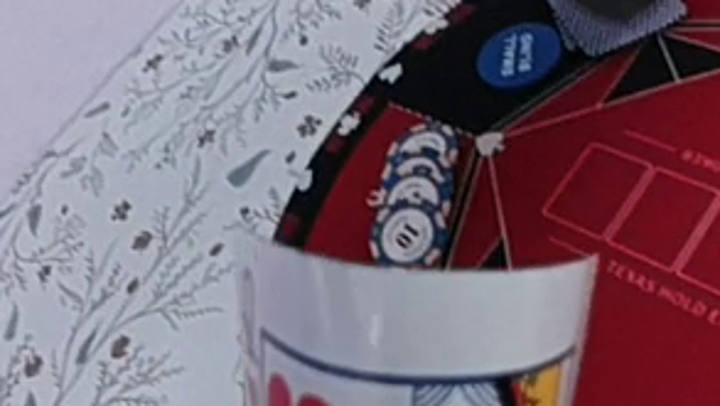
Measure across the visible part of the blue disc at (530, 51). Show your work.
True size ~ 4.8 cm
Endpoints: (483, 75), (560, 36)
Apparent size = sqrt((560 - 483)**2 + (75 - 36)**2) = 86 px
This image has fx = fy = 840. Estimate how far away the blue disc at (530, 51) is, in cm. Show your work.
Distance from the camera = focal length * true size / apparent size = 840 * 4.8 / 86 = 46.9 cm
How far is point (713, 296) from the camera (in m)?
0.332
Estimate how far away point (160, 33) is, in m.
0.638
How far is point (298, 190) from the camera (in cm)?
46.8
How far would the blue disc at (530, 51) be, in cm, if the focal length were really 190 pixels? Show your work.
Distance from the camera = focal length * true size / apparent size = 190 * 4.8 / 86 = 10.6 cm
